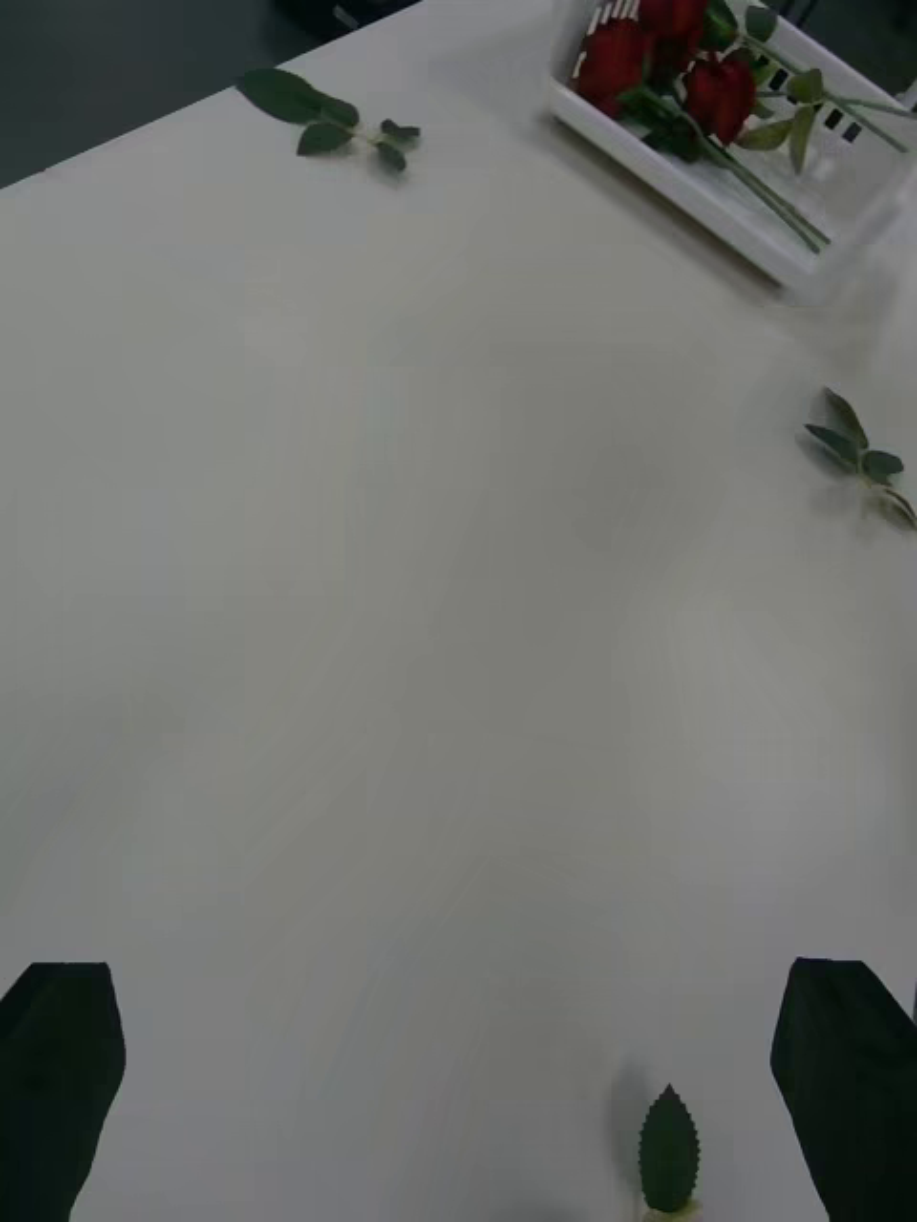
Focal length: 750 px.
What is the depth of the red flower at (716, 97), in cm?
77.3
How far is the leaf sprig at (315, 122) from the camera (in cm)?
60.1
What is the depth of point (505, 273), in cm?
60.4
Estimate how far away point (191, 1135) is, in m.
0.283
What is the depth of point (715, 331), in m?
0.664
